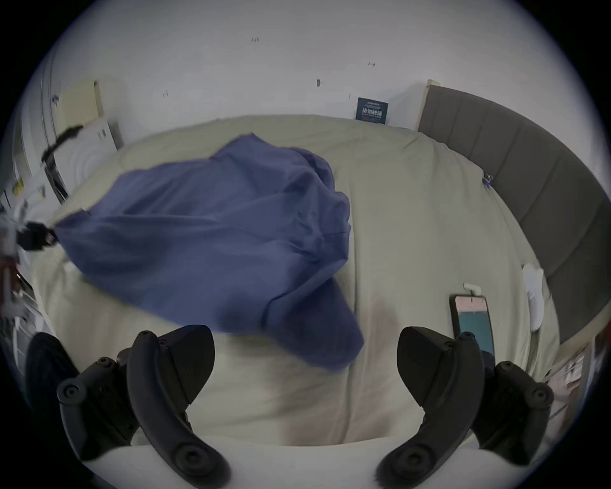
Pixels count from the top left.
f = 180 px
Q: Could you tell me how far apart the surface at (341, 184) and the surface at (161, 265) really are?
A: About 30 cm.
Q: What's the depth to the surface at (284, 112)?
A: About 84 cm.
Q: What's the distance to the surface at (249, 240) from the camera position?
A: About 22 cm.
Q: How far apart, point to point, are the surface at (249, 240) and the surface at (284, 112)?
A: About 97 cm.
